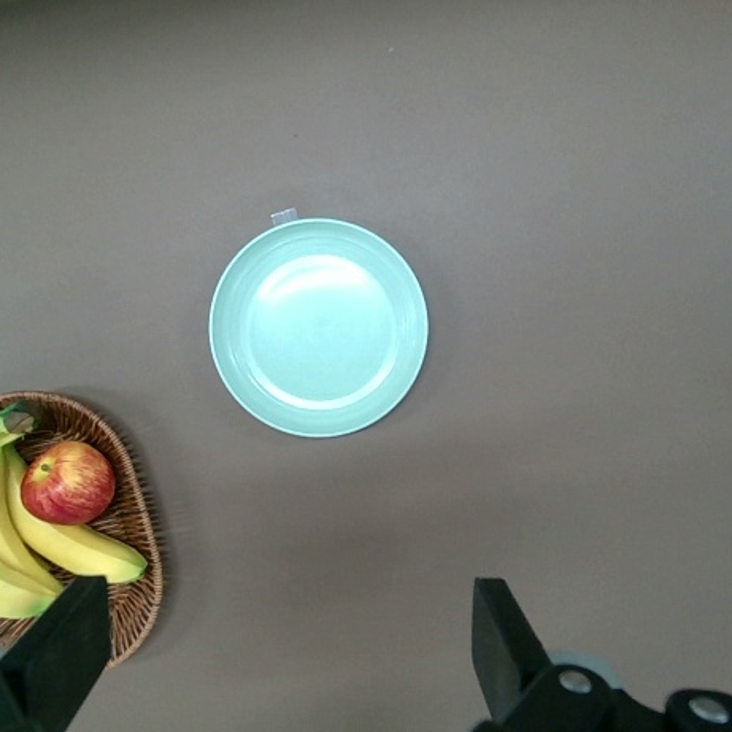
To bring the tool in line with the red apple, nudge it left.
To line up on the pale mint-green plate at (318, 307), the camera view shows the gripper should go up.
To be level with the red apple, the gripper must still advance 359 mm.
